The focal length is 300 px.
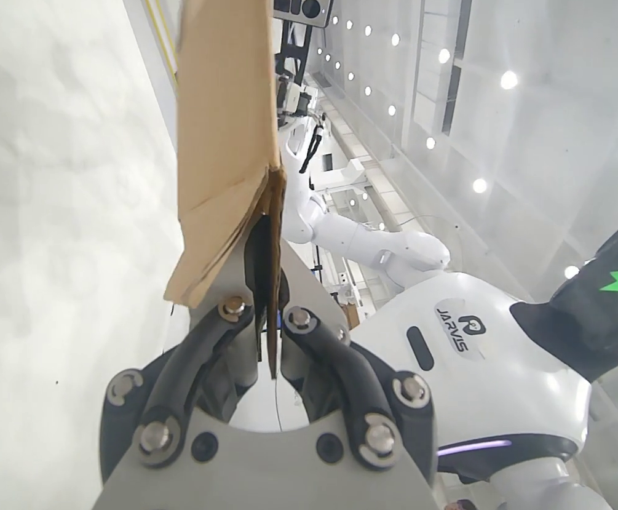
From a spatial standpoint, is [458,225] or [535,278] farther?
[458,225]

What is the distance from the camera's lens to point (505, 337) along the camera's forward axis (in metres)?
0.437

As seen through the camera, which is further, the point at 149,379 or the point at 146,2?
the point at 146,2

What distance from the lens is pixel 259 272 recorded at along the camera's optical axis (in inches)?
4.33

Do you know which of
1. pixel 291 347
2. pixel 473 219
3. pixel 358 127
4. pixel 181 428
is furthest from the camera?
pixel 358 127

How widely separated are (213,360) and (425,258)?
621 millimetres

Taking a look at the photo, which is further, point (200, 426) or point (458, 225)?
point (458, 225)

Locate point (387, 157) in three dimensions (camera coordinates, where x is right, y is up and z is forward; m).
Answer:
(1.630, 2.031, 6.230)

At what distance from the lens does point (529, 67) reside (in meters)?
3.422

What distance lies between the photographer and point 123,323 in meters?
0.363

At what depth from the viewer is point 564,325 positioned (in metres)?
0.472

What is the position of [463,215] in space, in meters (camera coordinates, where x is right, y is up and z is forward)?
(2.398, 0.618, 4.832)

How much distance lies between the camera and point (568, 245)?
3548 millimetres

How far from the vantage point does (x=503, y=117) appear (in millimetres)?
3880

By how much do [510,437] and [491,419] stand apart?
0.095 feet

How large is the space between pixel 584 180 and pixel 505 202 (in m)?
0.942

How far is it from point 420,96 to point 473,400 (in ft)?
18.636

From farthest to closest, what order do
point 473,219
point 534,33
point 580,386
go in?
point 473,219
point 534,33
point 580,386

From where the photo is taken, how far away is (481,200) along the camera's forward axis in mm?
4481

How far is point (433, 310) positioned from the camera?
0.482 meters

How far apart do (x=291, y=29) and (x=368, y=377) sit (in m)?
0.357

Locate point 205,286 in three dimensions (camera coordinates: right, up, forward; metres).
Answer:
(-0.033, -0.010, 0.091)

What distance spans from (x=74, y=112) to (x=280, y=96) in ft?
0.828
